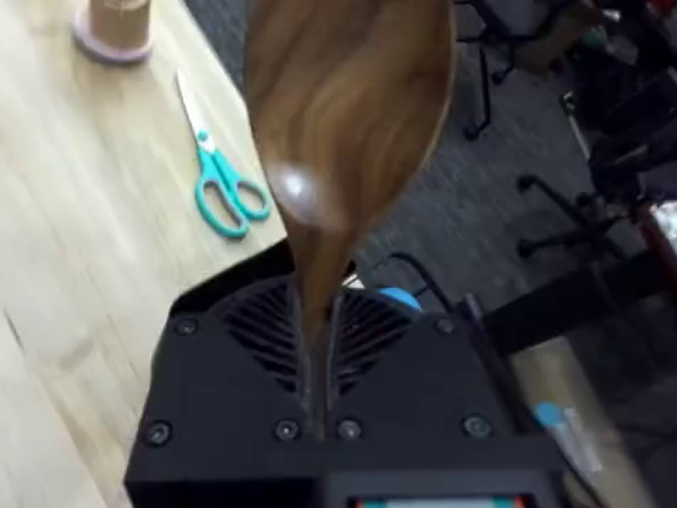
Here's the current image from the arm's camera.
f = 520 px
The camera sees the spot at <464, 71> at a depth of 2.64 m.
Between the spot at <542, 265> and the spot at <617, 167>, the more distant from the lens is the spot at <542, 265>.
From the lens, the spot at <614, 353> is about 2.18 m away.
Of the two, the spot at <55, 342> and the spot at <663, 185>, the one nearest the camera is the spot at <55, 342>.
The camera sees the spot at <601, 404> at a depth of 2.00 m.
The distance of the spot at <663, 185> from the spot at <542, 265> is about 0.56 m.
